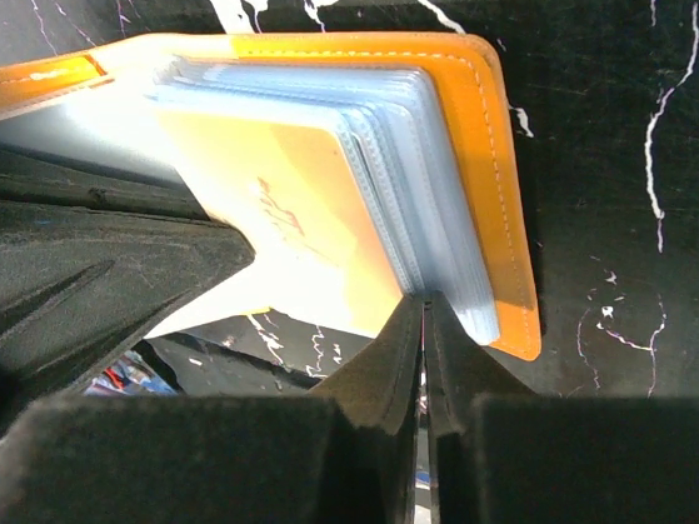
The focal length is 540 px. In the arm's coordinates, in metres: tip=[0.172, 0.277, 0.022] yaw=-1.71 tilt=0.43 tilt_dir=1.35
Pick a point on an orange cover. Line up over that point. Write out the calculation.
Orange cover: at (457, 58)
Spot straight below the gripper: (439, 271)
Gap right in the picture ≈ 0.005 m
Gap up in the picture ≈ 0.072 m
Picture right, in the arm's axes = (cos(yaw), sin(yaw)) = (cos(-1.71), sin(-1.71)) = (-0.139, -0.990)
Picture up, in the arm's axes = (-sin(yaw), cos(yaw)) = (0.990, -0.139)
Move = gap right × picture right + gap up × picture up = 0.005 × (-0.139, -0.990) + 0.072 × (0.990, -0.139) = (0.071, -0.015) m
New position = tip + move = (0.172, 0.277) + (0.071, -0.015) = (0.243, 0.262) m
Length of the move = √(0.071² + (-0.015)²) = 0.073 m
Lined up already (within 0.02 m)? 0.073 ≥ 0.02, so no
